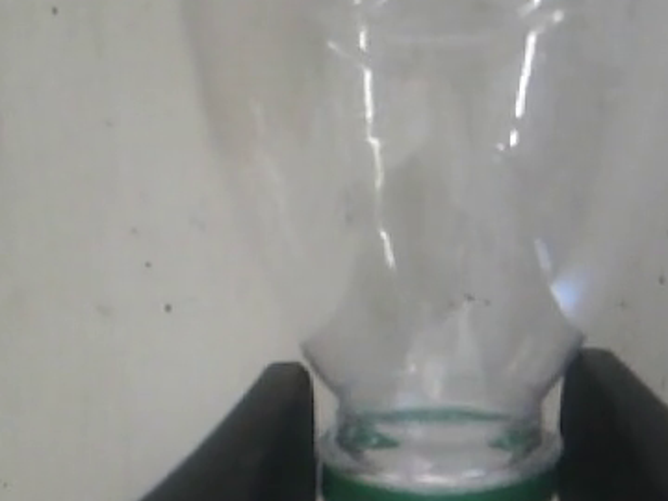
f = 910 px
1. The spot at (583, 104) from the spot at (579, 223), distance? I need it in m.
0.017 meters
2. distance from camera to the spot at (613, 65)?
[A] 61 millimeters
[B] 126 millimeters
[B] 126 millimeters
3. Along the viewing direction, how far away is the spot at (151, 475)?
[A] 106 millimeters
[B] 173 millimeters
[B] 173 millimeters
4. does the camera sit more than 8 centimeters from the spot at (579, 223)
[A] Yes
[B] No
[A] Yes
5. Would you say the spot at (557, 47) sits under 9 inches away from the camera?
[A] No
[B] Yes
[B] Yes
